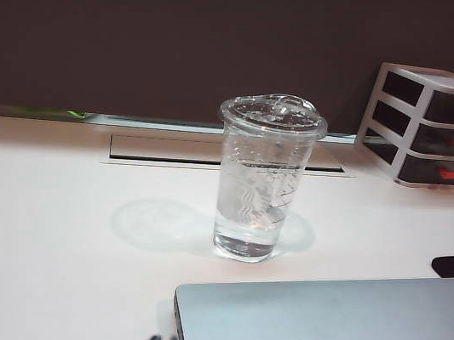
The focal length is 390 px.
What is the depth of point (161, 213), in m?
0.442
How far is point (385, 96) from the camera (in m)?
0.658
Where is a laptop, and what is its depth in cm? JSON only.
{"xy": [323, 336], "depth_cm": 28.7}
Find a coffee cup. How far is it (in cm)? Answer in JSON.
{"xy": [263, 187], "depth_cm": 33.9}
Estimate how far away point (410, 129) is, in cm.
59.3
